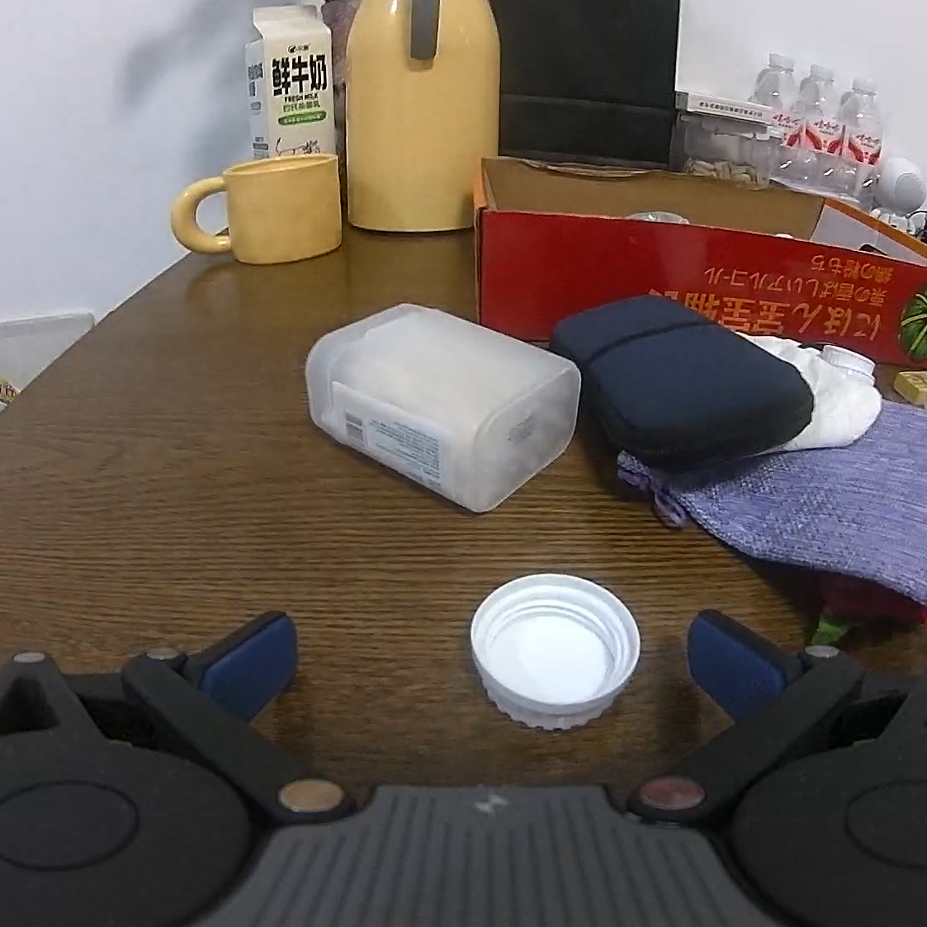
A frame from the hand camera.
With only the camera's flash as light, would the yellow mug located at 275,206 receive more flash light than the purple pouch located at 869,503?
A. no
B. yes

A

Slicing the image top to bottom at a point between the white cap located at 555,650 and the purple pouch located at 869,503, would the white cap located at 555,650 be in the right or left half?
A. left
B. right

A

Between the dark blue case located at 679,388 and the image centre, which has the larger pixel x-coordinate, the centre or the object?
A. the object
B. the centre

A

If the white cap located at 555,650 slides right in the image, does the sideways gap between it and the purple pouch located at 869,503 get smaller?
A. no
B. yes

B

